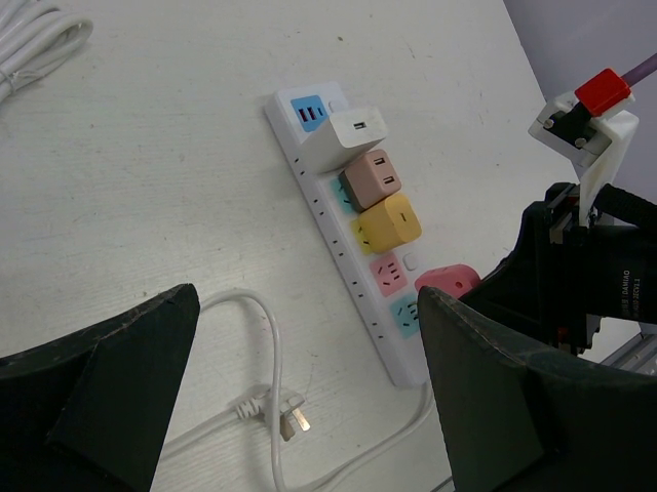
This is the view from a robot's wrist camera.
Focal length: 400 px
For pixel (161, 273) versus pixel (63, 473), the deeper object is pixel (161, 273).
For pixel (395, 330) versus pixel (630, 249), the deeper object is pixel (395, 330).
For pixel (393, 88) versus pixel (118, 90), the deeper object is pixel (393, 88).
